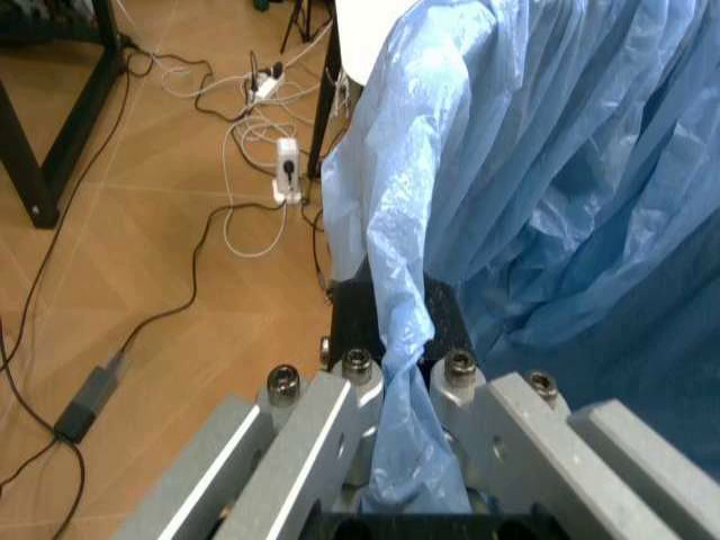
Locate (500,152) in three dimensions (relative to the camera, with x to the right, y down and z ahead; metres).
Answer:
(0.058, -0.037, 0.149)

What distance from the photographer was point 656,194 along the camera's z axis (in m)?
0.16

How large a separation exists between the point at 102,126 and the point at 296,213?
2.493 ft

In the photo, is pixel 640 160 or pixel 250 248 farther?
pixel 250 248

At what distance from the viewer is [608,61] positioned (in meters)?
0.14

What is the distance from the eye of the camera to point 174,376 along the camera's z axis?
0.91 meters

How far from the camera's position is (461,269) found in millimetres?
176

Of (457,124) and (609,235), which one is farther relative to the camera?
(609,235)

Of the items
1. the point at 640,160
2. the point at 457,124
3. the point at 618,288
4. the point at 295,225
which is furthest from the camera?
the point at 295,225

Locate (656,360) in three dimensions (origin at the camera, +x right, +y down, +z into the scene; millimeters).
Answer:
(152, 34, 184)

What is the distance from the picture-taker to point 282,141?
1.21 meters

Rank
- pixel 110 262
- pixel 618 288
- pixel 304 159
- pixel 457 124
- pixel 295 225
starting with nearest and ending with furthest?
pixel 457 124
pixel 618 288
pixel 110 262
pixel 295 225
pixel 304 159

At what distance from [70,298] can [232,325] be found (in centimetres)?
42.4

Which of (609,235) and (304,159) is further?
(304,159)

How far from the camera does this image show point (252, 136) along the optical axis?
144.3 cm

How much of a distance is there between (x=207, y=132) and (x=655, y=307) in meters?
1.49

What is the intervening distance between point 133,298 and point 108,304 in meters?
0.06

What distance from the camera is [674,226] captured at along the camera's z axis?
15.7 cm

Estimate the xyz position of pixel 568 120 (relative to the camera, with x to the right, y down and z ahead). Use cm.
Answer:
(8.7, -4.6, 14.9)

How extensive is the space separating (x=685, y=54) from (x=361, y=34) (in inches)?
8.21

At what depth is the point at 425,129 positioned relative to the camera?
0.10 metres

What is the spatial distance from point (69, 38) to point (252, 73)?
27.27 inches

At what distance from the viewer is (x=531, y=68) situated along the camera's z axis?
0.436 feet
